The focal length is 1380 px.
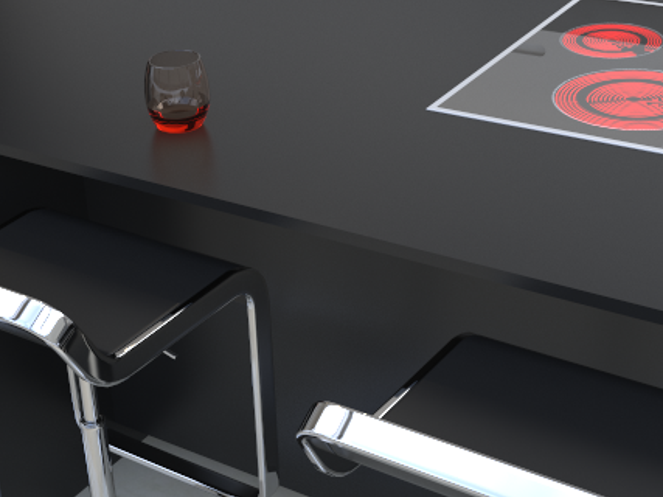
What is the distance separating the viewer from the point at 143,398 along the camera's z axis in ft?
8.58

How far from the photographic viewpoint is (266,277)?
2304 mm

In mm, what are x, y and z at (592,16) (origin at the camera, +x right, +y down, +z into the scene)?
(428, -384, 2378)

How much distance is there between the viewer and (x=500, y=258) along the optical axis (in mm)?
1667

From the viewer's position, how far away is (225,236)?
2313 mm

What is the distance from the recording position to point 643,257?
1660 mm

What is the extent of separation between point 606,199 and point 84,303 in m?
0.69

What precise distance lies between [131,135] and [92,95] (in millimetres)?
185

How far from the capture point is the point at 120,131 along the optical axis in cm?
204

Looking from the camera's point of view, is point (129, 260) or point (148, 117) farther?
point (148, 117)

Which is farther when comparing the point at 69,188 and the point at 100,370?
the point at 69,188

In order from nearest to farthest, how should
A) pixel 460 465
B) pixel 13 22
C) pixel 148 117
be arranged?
pixel 460 465
pixel 148 117
pixel 13 22

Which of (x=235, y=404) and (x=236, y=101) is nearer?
(x=236, y=101)

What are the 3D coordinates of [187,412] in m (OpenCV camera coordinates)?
(-0.27, 0.31, 2.56)

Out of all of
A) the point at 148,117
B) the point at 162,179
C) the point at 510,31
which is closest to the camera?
the point at 162,179

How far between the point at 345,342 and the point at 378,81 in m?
0.43

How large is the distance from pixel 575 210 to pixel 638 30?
25.6 inches

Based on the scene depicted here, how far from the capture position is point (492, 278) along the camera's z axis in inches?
65.1

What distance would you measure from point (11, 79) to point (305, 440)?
3.53 ft

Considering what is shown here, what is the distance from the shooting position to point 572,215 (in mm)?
1758

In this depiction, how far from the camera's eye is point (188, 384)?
2.53 m

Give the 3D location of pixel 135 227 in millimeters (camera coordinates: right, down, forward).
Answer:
(-346, -38, 2422)

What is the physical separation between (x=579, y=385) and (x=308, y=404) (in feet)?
2.70
